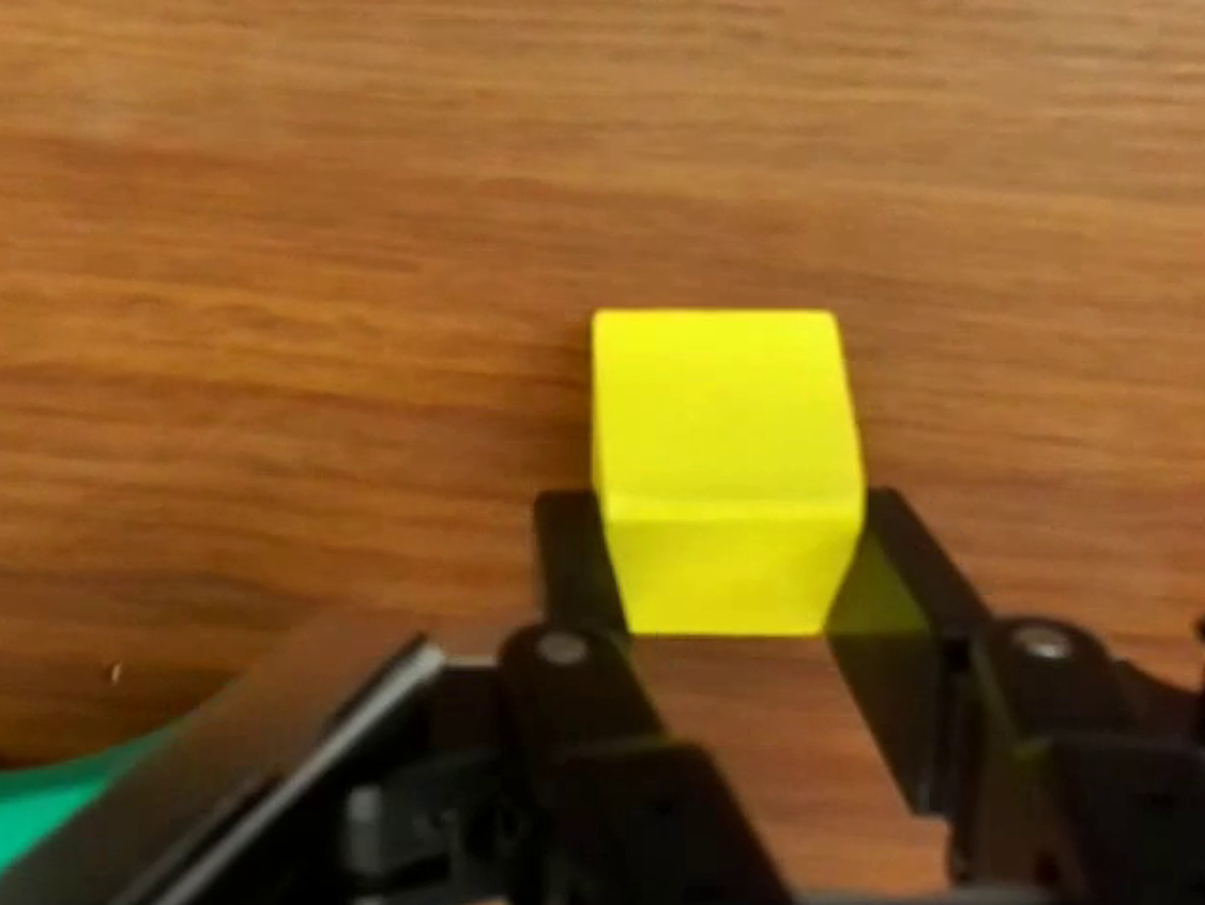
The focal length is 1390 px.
[request] What's the yellow block at (726, 430)'s width, in millimetres? A rough figure will do. Digits only.
[reply] 30
